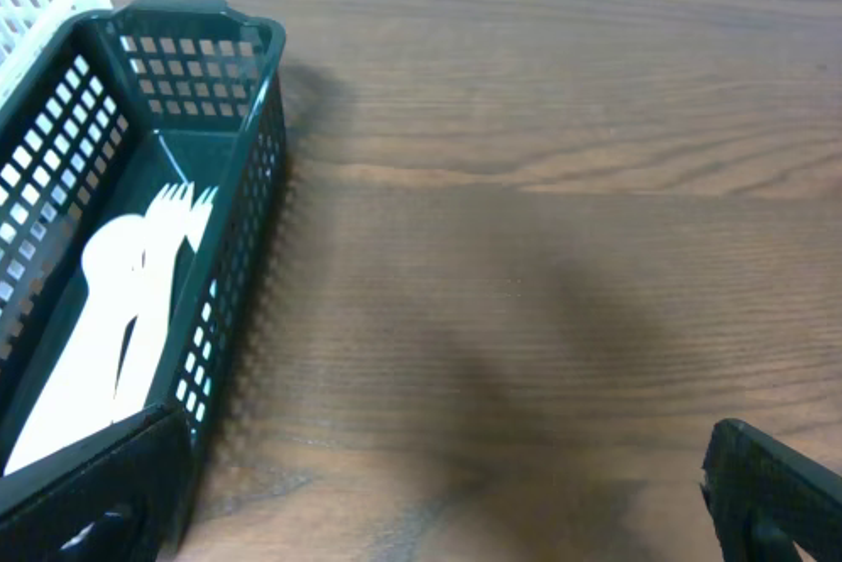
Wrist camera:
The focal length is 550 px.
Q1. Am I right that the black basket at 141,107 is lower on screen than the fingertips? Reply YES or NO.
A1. NO.

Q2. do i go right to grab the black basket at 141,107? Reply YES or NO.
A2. NO

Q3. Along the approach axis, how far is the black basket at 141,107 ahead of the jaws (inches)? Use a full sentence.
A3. Along the gripper's pointing direction, the black basket at 141,107 lies ahead of the fingertips by 11.6 in.

